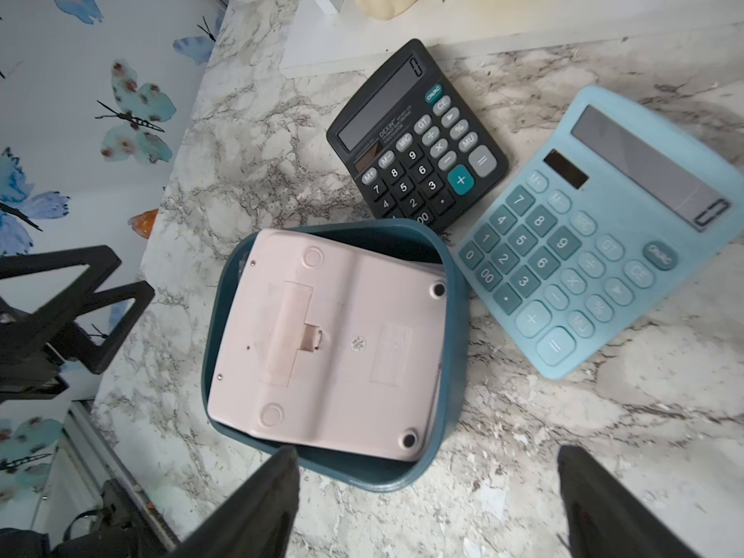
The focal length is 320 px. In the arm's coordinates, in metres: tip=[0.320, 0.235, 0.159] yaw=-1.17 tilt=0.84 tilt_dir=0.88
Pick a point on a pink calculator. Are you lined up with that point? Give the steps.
Pink calculator: pixel (336, 339)
Where the gripper would land if it went straight down: (520, 416)
Error right in the picture ≈ -0.086 m
Error up in the picture ≈ 0.045 m
Picture right, in the arm's axes = (cos(yaw), sin(yaw)) = (cos(-1.17), sin(-1.17)) = (0.390, -0.921)
Picture up, in the arm's axes = (-sin(yaw), cos(yaw)) = (0.921, 0.390)
Move = error right * picture right + error up * picture up = -0.086 * (0.390, -0.921) + 0.045 * (0.921, 0.390) = (0.008, 0.097) m
New position = tip + move = (0.320, 0.235) + (0.008, 0.097) = (0.328, 0.332) m
Distance to move = sqrt(0.008^2 + 0.097^2) = 0.097 m
Lined up (within 0.02 m)? 0.097 >= 0.02, so no
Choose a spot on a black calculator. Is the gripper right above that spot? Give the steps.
Black calculator: pixel (419, 139)
Where the gripper would land if it went straight down: (520, 416)
Error right in the picture ≈ -0.065 m
Error up in the picture ≈ 0.212 m
Picture right, in the arm's axes = (cos(yaw), sin(yaw)) = (cos(-1.17), sin(-1.17)) = (0.390, -0.921)
Picture up, in the arm's axes = (-sin(yaw), cos(yaw)) = (0.921, 0.390)
Move = error right * picture right + error up * picture up = -0.065 * (0.390, -0.921) + 0.212 * (0.921, 0.390) = (0.170, 0.143) m
New position = tip + move = (0.320, 0.235) + (0.170, 0.143) = (0.490, 0.378) m
Distance to move = sqrt(0.170^2 + 0.143^2) = 0.222 m
Lined up (within 0.02 m)? 0.222 >= 0.02, so no
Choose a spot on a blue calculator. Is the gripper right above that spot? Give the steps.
Blue calculator: pixel (606, 235)
Where the gripper would land if it went straight down: (520, 416)
Error right in the picture ≈ 0.064 m
Error up in the picture ≈ 0.105 m
Picture right, in the arm's axes = (cos(yaw), sin(yaw)) = (cos(-1.17), sin(-1.17)) = (0.390, -0.921)
Picture up, in the arm's axes = (-sin(yaw), cos(yaw)) = (0.921, 0.390)
Move = error right * picture right + error up * picture up = 0.064 * (0.390, -0.921) + 0.105 * (0.921, 0.390) = (0.122, -0.018) m
New position = tip + move = (0.320, 0.235) + (0.122, -0.018) = (0.442, 0.217) m
Distance to move = sqrt(0.122^2 + (-0.018)^2) = 0.123 m
Lined up (within 0.02 m)? 0.123 >= 0.02, so no
